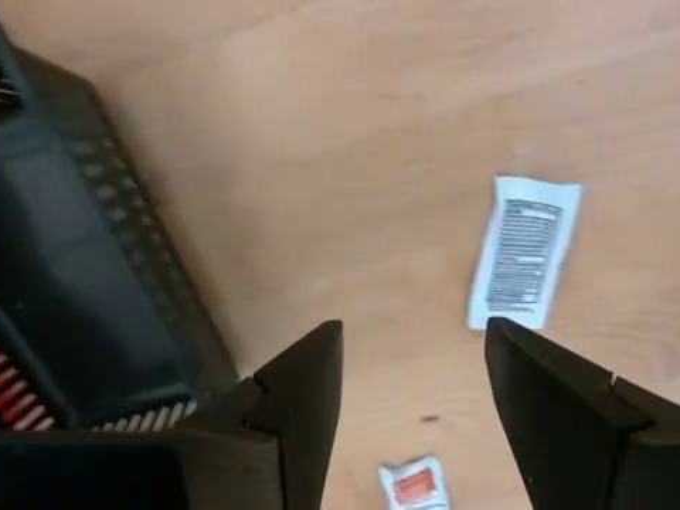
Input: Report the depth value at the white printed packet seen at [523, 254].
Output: ~18 centimeters
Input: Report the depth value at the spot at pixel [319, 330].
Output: ~10 centimeters
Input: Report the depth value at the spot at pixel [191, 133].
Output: ~17 centimeters
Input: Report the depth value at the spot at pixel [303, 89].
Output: ~16 centimeters
